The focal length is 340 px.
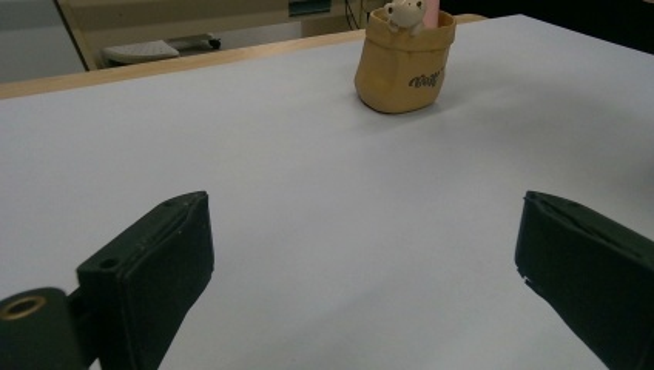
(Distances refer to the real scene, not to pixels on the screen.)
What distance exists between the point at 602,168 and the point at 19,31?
146.2 centimetres

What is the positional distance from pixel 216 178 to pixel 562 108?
344 mm

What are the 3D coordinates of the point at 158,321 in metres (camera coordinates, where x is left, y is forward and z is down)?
(0.033, 0.065, 0.027)

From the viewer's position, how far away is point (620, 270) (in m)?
0.065

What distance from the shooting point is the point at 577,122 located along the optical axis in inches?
12.62

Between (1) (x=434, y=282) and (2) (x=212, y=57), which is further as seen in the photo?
(2) (x=212, y=57)

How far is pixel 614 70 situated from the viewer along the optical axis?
1.387 ft

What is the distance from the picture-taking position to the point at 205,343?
0.153m

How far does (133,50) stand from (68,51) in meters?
0.626

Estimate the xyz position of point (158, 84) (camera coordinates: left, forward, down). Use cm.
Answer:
(17.5, 34.5, -10.5)

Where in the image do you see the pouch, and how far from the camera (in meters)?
(403, 67), 0.285 meters

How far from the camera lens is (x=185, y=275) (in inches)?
2.96

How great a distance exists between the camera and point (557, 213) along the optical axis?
0.262 ft

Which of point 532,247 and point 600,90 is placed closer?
point 532,247

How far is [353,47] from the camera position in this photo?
1.481ft

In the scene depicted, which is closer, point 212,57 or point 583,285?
point 583,285

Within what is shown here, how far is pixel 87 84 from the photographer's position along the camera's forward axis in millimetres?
382

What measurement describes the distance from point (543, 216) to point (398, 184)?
159mm
